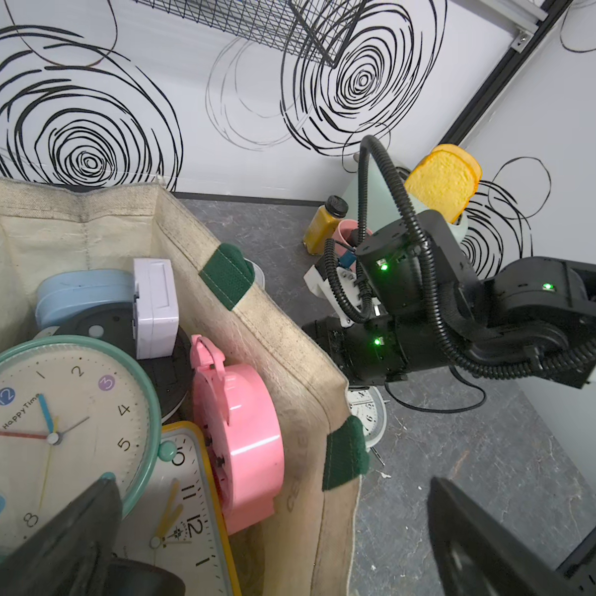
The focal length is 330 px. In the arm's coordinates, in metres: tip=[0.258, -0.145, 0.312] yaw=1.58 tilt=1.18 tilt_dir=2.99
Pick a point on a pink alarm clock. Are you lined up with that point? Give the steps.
Pink alarm clock: pixel (235, 414)
Where the gripper would land, going straight down: (175, 550)
Gap right in the picture ≈ 0.016 m
Gap up in the picture ≈ 0.064 m
Picture right, in the arm's axes = (cos(yaw), sin(yaw)) = (cos(1.58), sin(1.58)) = (-0.009, 1.000)
Picture up, in the arm's axes = (-sin(yaw), cos(yaw)) = (-1.000, -0.009)
Move = gap right × picture right + gap up × picture up = 0.016 × (-0.009, 1.000) + 0.064 × (-1.000, -0.009) = (-0.064, 0.015) m
Target = tip + move = (0.258, -0.145) + (-0.064, 0.015) = (0.194, -0.130) m
Distance to move = √((-0.064)² + 0.015²) = 0.066 m
Lined up (within 0.02 m)? 0.066 ≥ 0.02, so no
